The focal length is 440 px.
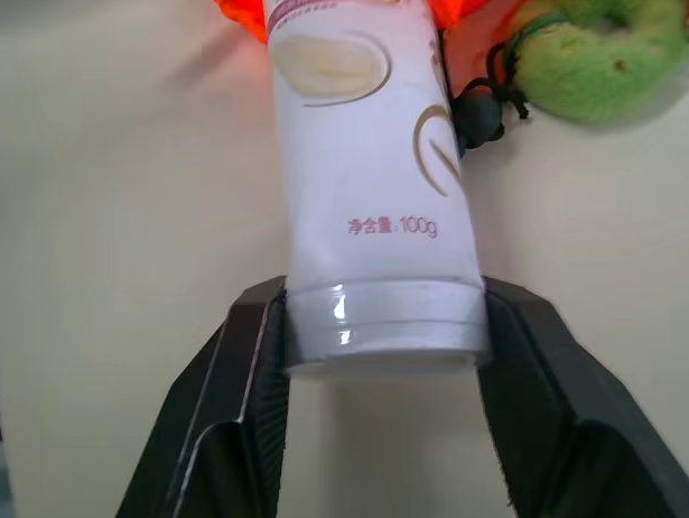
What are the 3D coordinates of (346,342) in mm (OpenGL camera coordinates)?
(0, -14, -75)

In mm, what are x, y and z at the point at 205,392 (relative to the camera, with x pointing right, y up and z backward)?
(-20, -19, -63)

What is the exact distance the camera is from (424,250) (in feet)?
0.262

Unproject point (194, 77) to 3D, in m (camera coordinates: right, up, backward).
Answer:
(-0.061, 0.074, -0.179)

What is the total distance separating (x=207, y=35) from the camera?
0.621ft

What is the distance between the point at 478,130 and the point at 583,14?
0.061m

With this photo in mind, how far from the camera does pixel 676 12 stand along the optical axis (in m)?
0.140

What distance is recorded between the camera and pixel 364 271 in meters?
0.078

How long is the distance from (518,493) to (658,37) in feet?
0.476

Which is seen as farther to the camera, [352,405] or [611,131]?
[611,131]

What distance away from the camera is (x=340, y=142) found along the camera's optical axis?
0.092m

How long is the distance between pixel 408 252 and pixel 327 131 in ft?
0.108

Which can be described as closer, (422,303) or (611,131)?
(422,303)

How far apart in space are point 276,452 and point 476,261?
0.051 metres

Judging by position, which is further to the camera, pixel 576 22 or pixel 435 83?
pixel 576 22

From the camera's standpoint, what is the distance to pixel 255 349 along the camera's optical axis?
0.223 ft

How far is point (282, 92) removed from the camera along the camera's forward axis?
4.17 inches

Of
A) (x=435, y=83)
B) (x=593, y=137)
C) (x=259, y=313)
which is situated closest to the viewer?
(x=259, y=313)

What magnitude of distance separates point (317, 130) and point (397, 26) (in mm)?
34

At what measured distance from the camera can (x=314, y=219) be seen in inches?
3.42

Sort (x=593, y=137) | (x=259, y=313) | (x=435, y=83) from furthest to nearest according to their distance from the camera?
(x=593, y=137) > (x=435, y=83) > (x=259, y=313)

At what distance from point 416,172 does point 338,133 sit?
0.060 feet

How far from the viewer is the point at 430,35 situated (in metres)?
0.111
